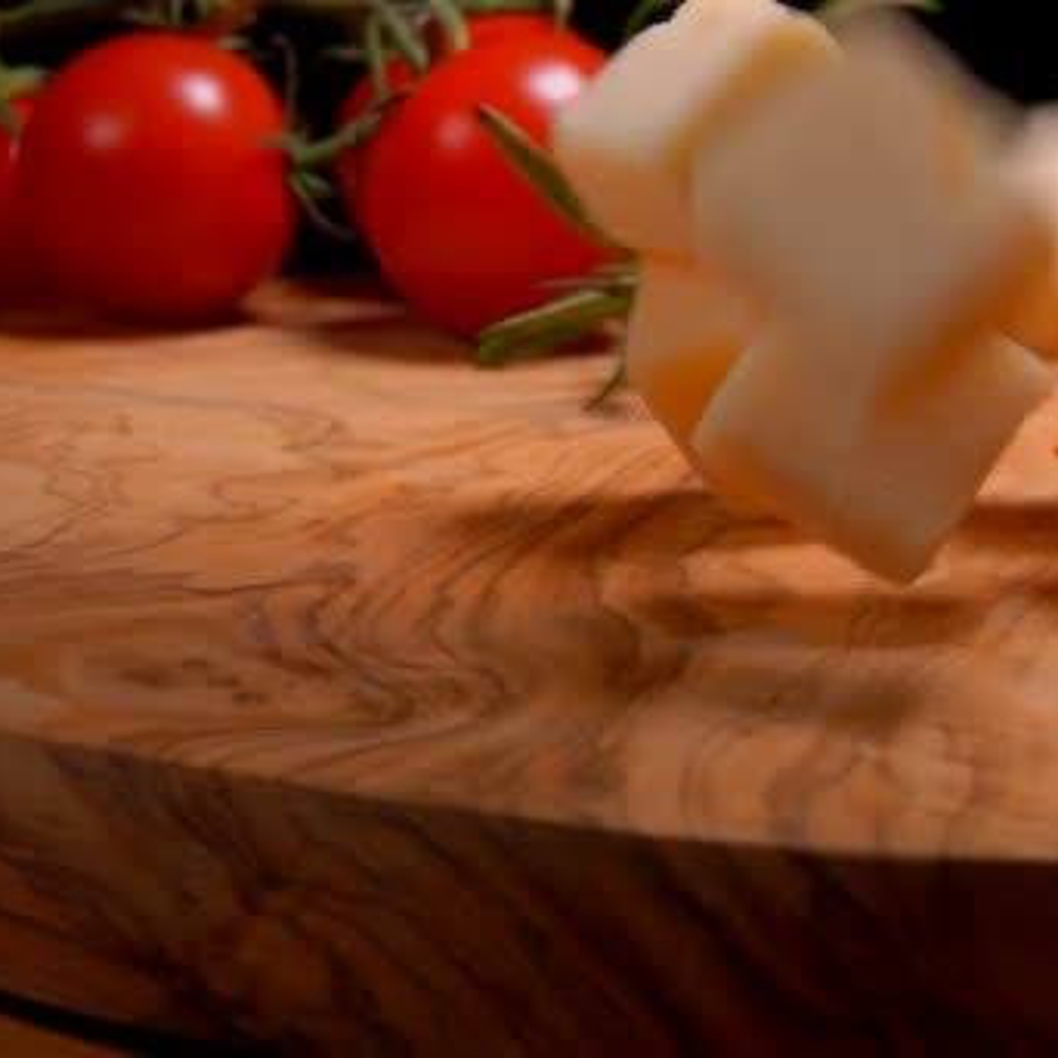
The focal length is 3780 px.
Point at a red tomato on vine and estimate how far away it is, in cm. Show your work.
Pixel: (474, 187)
Edges: (440, 326), (511, 38)
Span in the image = sqrt((511 - 440)^2 + (326 - 38)^2) = 297 px
Actual span: about 3.5 cm
Distance from the camera = focal length * actual span / span in the image = 3780 * 3.5 / 297 = 44.5 cm
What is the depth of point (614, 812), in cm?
27.6
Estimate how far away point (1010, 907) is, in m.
0.270
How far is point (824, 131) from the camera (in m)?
0.309
